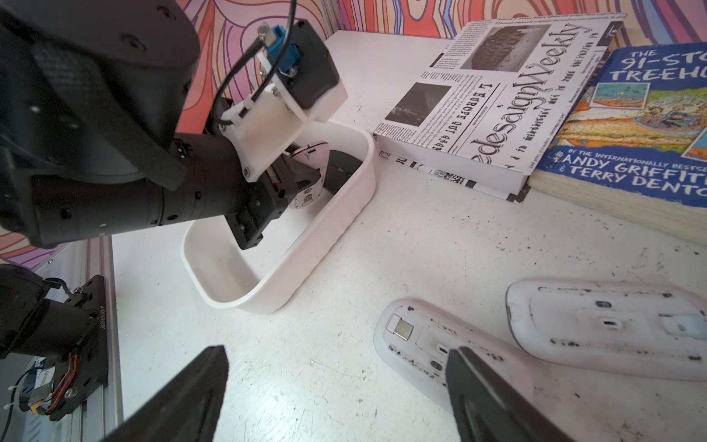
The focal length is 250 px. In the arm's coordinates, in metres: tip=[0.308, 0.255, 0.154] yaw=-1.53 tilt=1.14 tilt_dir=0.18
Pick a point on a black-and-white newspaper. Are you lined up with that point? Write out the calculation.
Black-and-white newspaper: at (487, 106)
Going straight down, the gripper lands at: (394, 396)
Error right in the picture ~ 0.144 m
Error up in the picture ~ 0.253 m
Picture right, in the arm's axes = (cos(yaw), sin(yaw)) = (cos(-1.53), sin(-1.53)) = (0.041, -0.999)
Picture up, in the arm's axes = (-sin(yaw), cos(yaw)) = (0.999, 0.041)
Move = error right * picture right + error up * picture up = 0.144 * (0.041, -0.999) + 0.253 * (0.999, 0.041) = (0.259, -0.133) m
Target = tip + move = (0.308, 0.255) + (0.259, -0.133) = (0.567, 0.122) m
Distance to move = sqrt(0.259**2 + (-0.133)**2) = 0.291 m
Lined up (within 0.02 m)? 0.291 >= 0.02, so no
